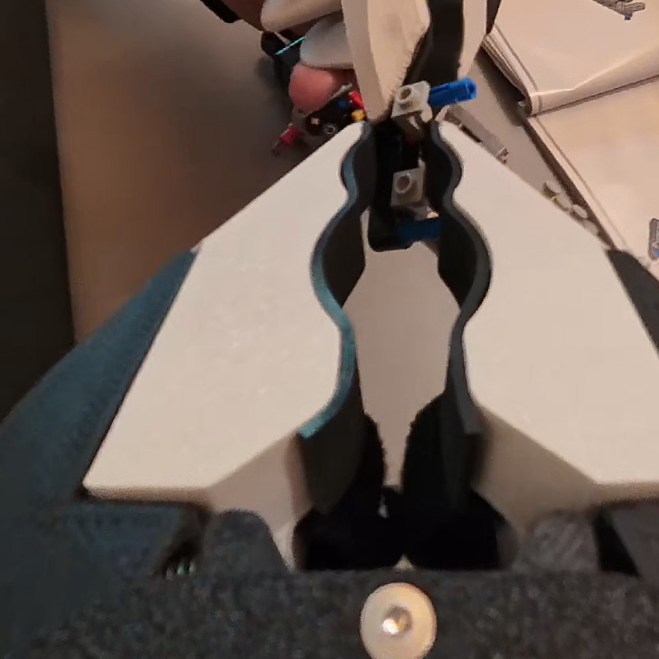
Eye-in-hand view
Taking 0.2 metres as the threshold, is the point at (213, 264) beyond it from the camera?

no

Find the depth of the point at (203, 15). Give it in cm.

approx. 30.5 centimetres

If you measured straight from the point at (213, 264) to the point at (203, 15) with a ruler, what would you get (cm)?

approx. 26.5 centimetres

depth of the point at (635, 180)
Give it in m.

approx. 0.312 metres

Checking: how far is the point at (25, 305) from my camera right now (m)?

approx. 0.237 metres

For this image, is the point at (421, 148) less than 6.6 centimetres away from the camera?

no

